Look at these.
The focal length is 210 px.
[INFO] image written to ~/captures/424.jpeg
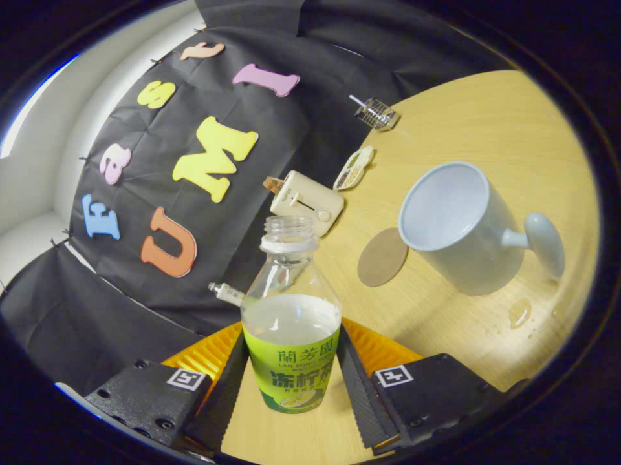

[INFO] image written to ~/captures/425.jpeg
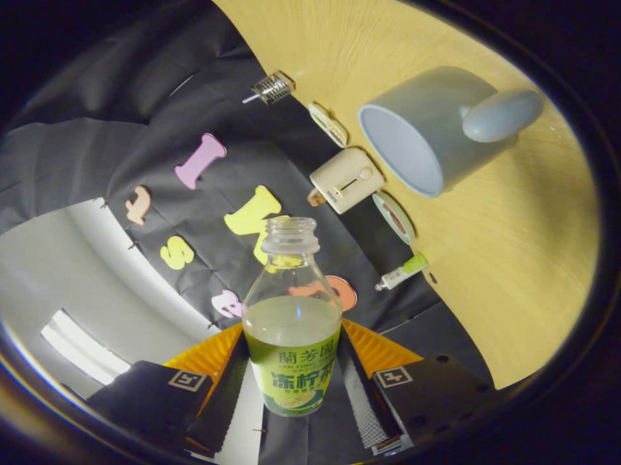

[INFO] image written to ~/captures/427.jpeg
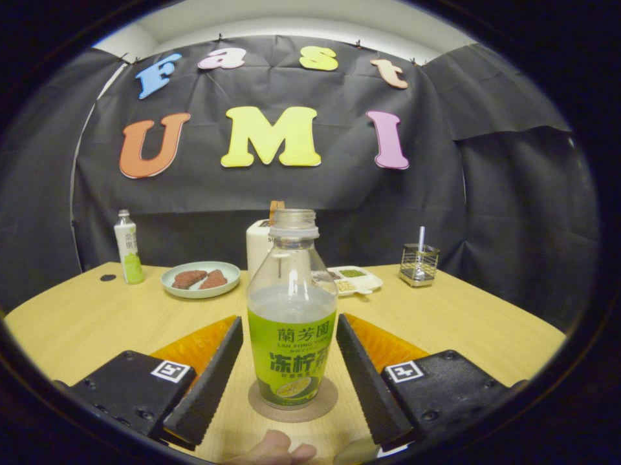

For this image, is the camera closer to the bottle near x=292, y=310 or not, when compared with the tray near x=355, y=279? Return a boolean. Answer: True
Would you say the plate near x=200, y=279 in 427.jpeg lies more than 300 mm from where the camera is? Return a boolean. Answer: True
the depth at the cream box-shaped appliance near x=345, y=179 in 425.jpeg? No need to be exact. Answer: Approx. 452 mm.
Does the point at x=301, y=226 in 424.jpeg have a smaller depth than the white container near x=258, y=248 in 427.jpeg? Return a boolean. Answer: True
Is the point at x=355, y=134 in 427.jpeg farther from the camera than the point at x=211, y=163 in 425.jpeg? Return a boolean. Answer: False
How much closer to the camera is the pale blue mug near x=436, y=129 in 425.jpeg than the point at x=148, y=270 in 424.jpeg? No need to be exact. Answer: 709 mm.
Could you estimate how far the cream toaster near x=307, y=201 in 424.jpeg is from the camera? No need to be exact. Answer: Approx. 459 mm.
